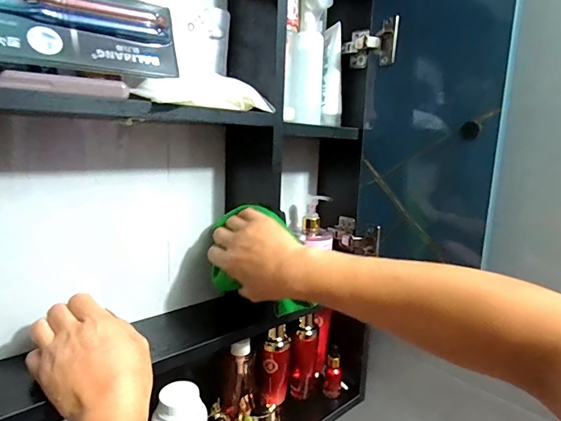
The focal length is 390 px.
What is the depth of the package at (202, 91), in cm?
41.7
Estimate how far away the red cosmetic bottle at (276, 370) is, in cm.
58.1
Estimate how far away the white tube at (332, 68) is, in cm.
58.6
